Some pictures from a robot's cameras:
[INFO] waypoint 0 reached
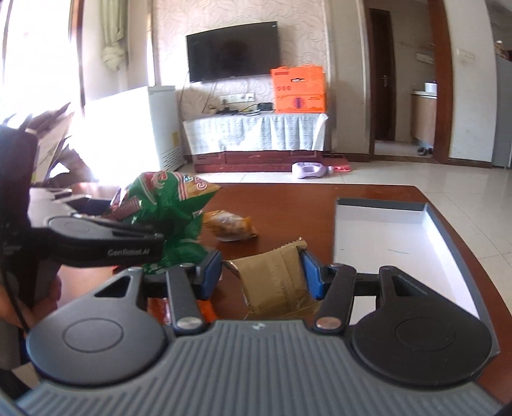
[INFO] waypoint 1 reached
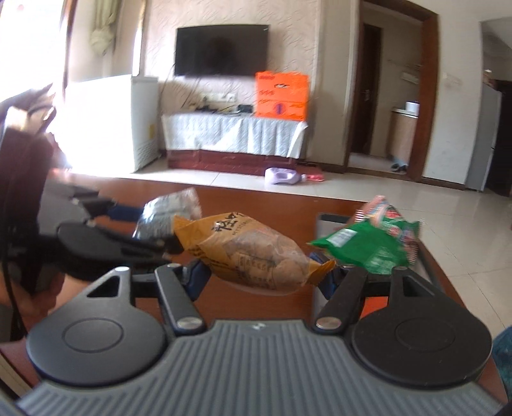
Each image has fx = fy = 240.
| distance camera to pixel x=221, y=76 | 7 feet. |
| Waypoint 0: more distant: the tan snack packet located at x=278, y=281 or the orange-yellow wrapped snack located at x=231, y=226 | The orange-yellow wrapped snack. |
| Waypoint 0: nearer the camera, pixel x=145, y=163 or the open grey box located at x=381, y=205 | The open grey box located at x=381, y=205. |
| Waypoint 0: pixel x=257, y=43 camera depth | 6 feet. |
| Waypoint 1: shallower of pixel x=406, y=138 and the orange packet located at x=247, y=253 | The orange packet located at x=247, y=253. |
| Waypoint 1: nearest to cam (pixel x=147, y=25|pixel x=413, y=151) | Pixel x=147, y=25. |
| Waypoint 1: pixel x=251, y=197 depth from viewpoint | 2 feet. |
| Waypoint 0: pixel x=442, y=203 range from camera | 4 feet. |
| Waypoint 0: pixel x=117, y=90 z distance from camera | 8 feet. |
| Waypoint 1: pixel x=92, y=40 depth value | 5 feet. |
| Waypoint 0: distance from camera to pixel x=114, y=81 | 7 feet. |
